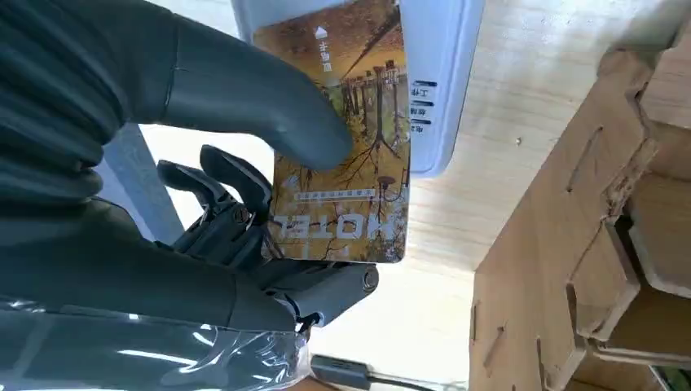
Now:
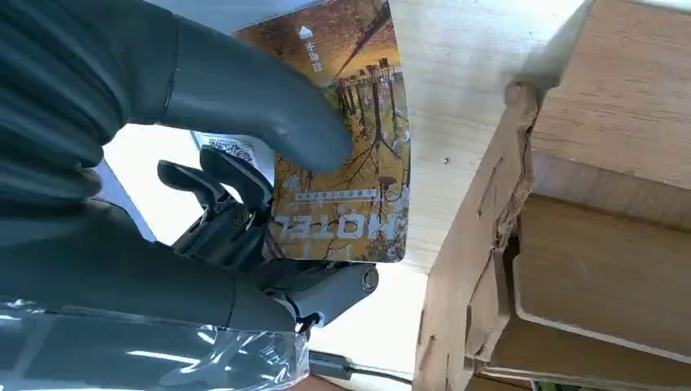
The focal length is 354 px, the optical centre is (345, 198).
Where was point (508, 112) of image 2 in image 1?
[602, 83]
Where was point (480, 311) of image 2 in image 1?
[591, 287]
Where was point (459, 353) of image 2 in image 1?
[562, 335]
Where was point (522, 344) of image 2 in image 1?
[642, 325]
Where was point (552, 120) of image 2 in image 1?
[666, 83]
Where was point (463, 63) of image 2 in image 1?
[558, 29]
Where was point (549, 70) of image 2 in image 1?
[655, 35]
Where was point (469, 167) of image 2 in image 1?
[543, 148]
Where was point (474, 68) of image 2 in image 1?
[569, 35]
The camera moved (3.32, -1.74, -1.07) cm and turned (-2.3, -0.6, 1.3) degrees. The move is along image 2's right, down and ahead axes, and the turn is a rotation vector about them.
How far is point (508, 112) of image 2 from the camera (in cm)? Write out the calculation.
Same point in image 1: (602, 83)
Lens distortion: small
Corrected for the turn = (602, 83) rotated by (2.3, 0.6, -1.3) degrees = (609, 60)
Parallax in x = 609 - 508 = 101 px
Pixels from centre = 609 - 345 = 264 px
Depth = (focal length × move right - pixels from centre × move ahead) / parallax = (354 × 3.32 - 264 × (-1.07)) / 101 = (1175.28 - (-282.48)) / 101 = 1457.76 / 101 = 14.4 cm
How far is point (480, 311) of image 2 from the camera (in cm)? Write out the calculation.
Same point in image 1: (591, 287)
Lens distortion: small
Corrected for the turn = (591, 287) rotated by (2.3, 0.6, -1.3) degrees = (596, 267)
Parallax in x = 596 - 480 = 116 px
Pixels from centre = 596 - 345 = 251 px
Depth = (focal length × move right - pixels from centre × move ahead) / parallax = (354 × 3.32 - 251 × (-1.07)) / 116 = (1175.28 - (-268.57)) / 116 = 1443.85 / 116 = 12.4 cm
